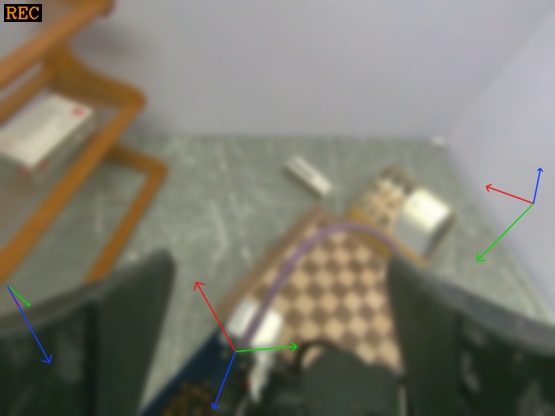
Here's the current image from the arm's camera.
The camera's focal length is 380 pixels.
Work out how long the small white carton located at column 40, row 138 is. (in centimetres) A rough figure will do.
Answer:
Approx. 11 centimetres.
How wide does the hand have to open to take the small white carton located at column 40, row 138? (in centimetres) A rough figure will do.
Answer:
Approx. 7 centimetres.
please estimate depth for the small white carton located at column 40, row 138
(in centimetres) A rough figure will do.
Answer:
Approx. 42 centimetres.
